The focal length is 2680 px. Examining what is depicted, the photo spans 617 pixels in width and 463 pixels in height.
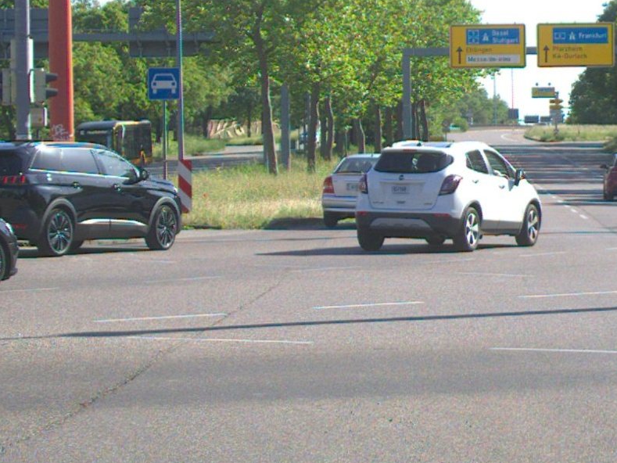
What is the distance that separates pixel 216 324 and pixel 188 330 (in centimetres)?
94

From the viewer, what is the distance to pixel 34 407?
1599 centimetres

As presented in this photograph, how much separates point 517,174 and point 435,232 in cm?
219

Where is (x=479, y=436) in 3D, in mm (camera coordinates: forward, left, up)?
(14380, -919, -1091)

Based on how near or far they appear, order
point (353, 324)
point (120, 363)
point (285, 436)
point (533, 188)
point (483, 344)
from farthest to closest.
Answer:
point (533, 188) > point (353, 324) > point (483, 344) > point (120, 363) > point (285, 436)

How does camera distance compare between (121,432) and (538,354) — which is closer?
(121,432)

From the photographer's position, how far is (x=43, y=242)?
3764cm

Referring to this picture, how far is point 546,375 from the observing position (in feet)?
59.3

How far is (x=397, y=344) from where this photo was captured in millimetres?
20618

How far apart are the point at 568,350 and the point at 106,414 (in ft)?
18.1

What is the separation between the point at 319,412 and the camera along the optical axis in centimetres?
1565

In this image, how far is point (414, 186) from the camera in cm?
3902

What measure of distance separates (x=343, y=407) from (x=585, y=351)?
15.0 feet

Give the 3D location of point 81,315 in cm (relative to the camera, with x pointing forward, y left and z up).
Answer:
(2443, 205, -76)

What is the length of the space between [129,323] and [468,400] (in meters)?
7.34

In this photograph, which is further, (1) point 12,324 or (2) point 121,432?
(1) point 12,324

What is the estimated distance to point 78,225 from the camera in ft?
125

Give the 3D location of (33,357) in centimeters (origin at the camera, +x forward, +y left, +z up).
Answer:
(1966, 200, -91)

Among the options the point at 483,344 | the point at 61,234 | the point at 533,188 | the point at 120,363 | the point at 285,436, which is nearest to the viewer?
the point at 285,436

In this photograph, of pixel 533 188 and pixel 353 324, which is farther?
pixel 533 188

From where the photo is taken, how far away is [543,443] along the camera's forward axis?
14.1 m

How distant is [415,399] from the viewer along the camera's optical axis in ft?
54.1

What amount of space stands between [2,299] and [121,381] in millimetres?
9631
